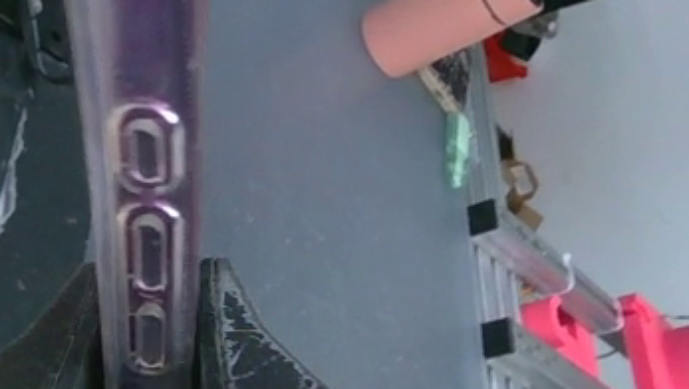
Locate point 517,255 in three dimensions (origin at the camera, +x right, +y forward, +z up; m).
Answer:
(0.152, 0.813, -0.053)

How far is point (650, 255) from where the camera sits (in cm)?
260.5

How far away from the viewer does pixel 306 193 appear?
57.9cm

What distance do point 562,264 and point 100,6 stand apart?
833mm

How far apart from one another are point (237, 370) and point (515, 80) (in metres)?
3.10

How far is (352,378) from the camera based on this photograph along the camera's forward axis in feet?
1.82

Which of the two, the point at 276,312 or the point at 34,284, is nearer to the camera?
the point at 34,284

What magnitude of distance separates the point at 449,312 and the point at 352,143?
15.7 centimetres

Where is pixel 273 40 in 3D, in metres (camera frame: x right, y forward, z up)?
(-0.052, 0.607, 0.110)

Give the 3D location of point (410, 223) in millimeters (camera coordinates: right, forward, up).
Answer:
(48, 692, -22)

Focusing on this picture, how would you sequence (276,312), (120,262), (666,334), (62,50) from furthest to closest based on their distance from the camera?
(666,334) > (276,312) > (62,50) > (120,262)

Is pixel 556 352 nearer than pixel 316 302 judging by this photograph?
No

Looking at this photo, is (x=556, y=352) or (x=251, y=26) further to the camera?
(x=556, y=352)

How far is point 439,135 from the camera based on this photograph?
0.80 metres

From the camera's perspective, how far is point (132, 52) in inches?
2.77

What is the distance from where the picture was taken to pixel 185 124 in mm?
77

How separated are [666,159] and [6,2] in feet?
8.43

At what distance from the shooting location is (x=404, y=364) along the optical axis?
615 mm

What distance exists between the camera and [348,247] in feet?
1.98

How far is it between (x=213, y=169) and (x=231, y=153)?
0.080 feet

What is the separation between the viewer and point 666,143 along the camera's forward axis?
2.74 meters

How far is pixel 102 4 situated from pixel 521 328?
71.0 centimetres

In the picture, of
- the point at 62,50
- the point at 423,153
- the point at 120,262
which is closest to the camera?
the point at 120,262
